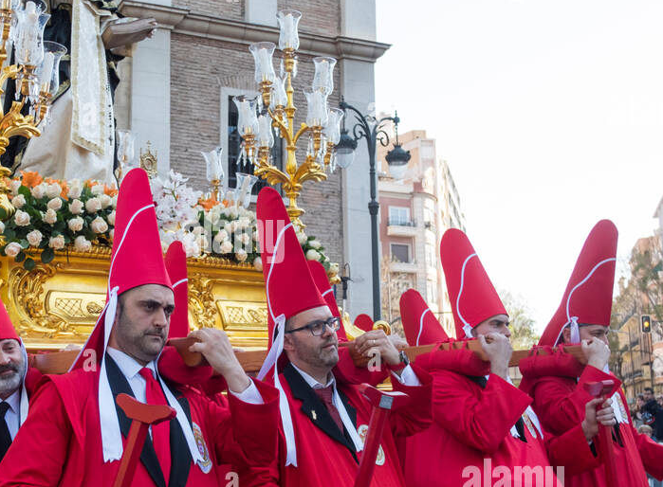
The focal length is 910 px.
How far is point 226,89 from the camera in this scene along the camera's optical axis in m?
17.7

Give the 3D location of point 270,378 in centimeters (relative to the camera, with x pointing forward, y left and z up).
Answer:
(330, 22, -49)

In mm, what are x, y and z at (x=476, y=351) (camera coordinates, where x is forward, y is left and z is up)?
(3976, -615, -467)

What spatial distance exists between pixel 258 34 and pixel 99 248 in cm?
1326

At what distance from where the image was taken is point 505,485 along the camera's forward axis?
13.0 ft

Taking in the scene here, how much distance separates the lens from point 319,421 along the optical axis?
3.45 meters

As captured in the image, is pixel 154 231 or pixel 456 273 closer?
pixel 154 231

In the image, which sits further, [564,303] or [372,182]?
[372,182]

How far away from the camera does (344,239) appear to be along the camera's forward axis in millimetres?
18152

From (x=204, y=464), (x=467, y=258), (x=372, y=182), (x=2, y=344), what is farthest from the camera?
(x=372, y=182)

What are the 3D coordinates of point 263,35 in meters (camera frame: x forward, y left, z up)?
(18.12, 1.36, 4.10)

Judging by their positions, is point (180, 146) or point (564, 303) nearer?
point (564, 303)

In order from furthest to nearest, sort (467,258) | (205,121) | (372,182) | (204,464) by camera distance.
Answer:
(205,121) > (372,182) > (467,258) > (204,464)

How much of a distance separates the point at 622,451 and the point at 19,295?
11.1ft

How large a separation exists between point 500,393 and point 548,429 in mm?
1007

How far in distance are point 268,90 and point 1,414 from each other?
4.48 meters

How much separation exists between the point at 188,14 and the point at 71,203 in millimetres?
12643

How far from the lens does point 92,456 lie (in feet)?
8.91

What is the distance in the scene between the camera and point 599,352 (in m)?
4.14

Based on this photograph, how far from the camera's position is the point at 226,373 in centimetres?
287

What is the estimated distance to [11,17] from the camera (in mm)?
5586

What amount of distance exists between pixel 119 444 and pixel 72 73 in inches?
190

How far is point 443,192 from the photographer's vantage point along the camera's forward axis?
71881 millimetres
